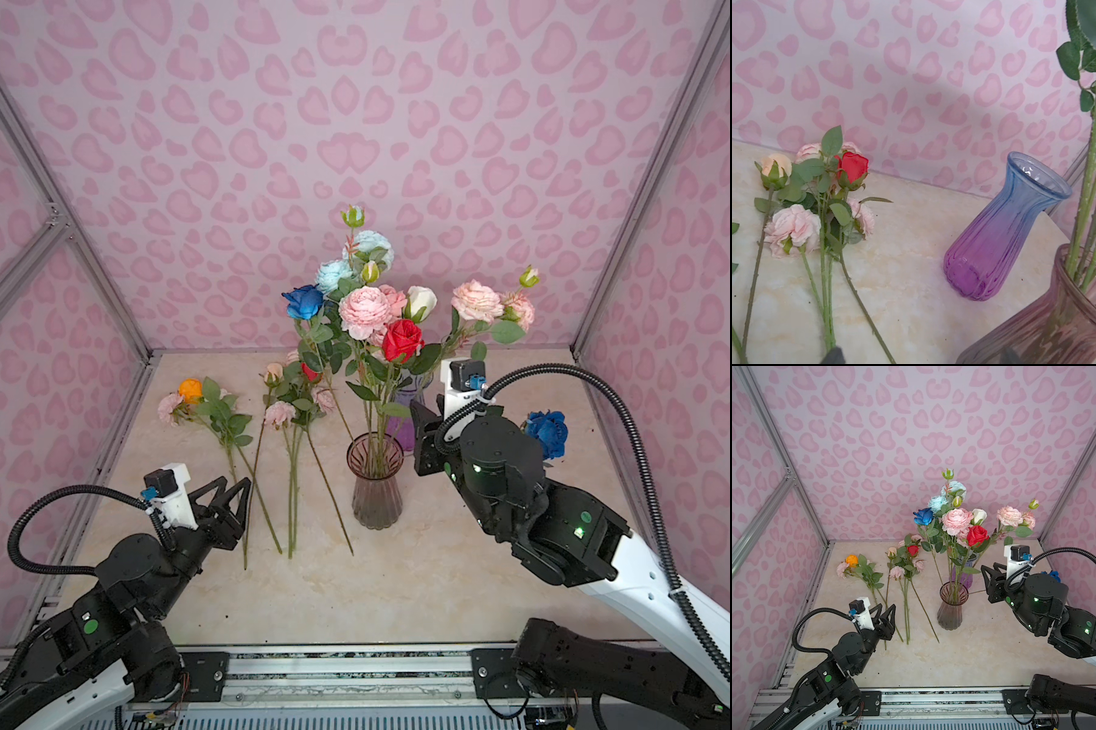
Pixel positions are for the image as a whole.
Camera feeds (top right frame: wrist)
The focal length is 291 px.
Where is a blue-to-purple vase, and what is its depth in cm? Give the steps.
Position in the image: (1000, 231)
Edge pixels: (954, 288), (1046, 166)
Size in pixels = √((1046 - 954)² + (288 - 166)²) = 153 px
Physical size ≈ 23.1 cm
Distance = focal length × physical size / size in pixels = 291 × 23.1 / 153 = 43.9 cm
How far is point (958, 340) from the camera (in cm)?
41.5
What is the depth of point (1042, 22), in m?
0.625
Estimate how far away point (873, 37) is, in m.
0.549
